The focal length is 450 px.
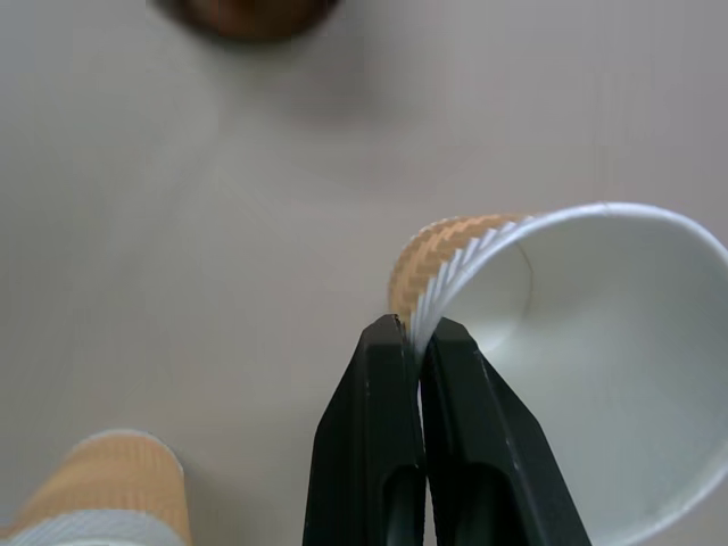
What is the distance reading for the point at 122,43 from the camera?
0.599ft

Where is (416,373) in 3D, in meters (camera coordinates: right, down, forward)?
(0.010, 0.017, 0.077)

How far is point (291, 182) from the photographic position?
8.59 inches

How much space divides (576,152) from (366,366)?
0.266m

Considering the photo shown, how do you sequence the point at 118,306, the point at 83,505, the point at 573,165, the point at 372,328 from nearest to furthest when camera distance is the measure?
1. the point at 372,328
2. the point at 83,505
3. the point at 118,306
4. the point at 573,165

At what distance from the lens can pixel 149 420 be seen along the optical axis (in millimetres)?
214

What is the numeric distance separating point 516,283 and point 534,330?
0.63 inches

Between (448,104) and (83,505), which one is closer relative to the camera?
(83,505)

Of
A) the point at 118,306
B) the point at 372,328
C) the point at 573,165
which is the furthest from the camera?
the point at 573,165

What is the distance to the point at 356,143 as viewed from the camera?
0.740 ft

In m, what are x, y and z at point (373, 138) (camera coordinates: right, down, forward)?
(0.008, -0.069, 0.228)

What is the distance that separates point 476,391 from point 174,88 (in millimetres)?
186

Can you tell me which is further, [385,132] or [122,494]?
[385,132]

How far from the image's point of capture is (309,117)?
0.215 metres

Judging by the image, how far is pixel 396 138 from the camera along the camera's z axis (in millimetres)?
233

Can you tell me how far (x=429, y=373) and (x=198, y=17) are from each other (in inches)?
7.35

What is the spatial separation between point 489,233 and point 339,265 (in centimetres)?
16.0

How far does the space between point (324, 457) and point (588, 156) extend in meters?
0.288

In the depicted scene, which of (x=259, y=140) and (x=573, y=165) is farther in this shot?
(x=573, y=165)

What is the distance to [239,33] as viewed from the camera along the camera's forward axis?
195 millimetres

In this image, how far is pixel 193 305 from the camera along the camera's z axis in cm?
21.3

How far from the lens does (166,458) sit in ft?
0.676

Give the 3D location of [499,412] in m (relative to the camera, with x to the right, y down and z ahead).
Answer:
(0.021, 0.021, 0.066)
